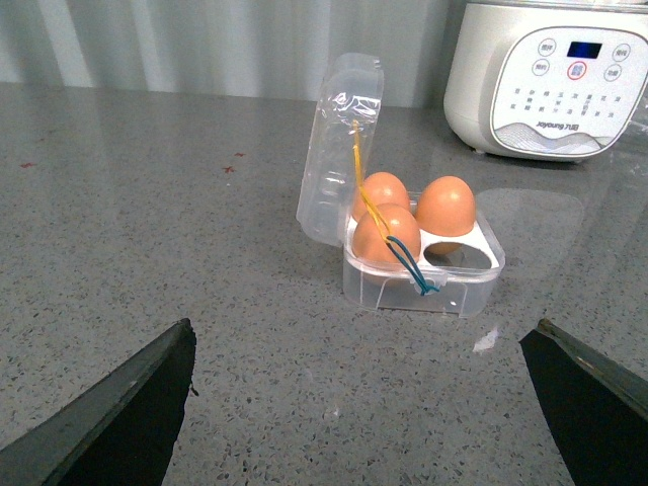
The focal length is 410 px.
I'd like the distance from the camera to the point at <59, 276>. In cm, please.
26.6 cm
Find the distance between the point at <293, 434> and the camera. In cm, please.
18.1 cm
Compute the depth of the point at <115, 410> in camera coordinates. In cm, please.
6.8 cm
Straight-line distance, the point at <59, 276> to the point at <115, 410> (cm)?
24.2 cm
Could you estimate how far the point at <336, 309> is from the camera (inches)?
9.9 in
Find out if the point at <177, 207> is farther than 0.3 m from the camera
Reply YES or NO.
YES
